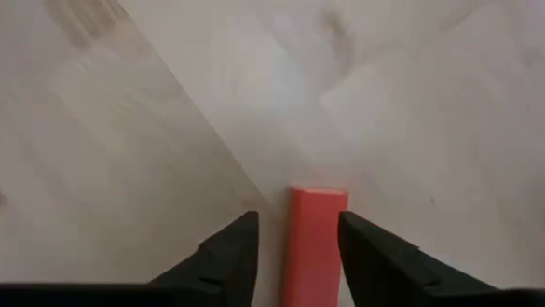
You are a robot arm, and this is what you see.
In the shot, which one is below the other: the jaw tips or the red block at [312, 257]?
the red block at [312, 257]
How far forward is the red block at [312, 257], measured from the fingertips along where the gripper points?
1.5 cm
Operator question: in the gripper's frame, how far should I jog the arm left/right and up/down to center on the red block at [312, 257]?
0.7 cm right; 2.7 cm down
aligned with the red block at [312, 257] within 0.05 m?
yep
